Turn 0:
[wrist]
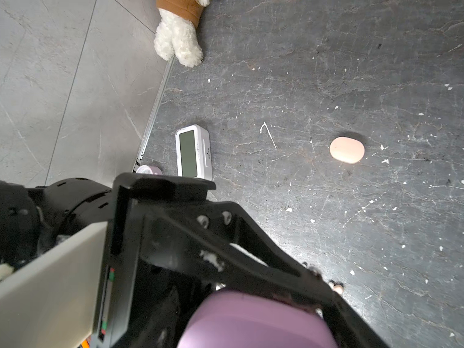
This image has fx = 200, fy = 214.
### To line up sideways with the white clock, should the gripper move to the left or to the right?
left

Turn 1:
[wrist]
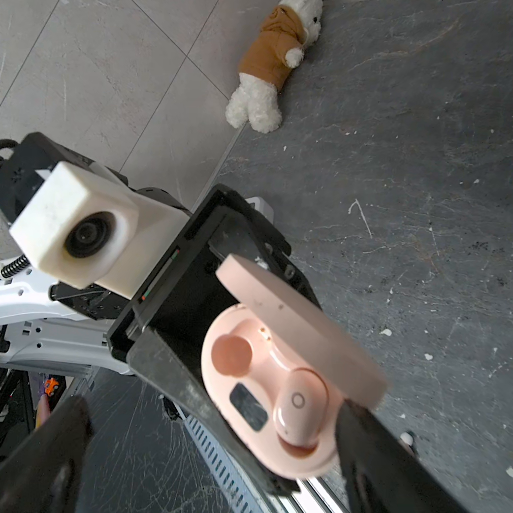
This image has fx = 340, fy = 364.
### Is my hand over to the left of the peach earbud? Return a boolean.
true

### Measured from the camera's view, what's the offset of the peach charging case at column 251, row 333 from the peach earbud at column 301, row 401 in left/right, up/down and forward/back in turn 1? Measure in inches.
left: 0.5 inches, up: 0.5 inches, forward: 1.0 inches

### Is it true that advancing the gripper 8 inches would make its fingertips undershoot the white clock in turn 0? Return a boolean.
true

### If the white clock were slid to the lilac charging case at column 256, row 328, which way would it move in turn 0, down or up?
down

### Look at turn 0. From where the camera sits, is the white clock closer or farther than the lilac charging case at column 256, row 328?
farther

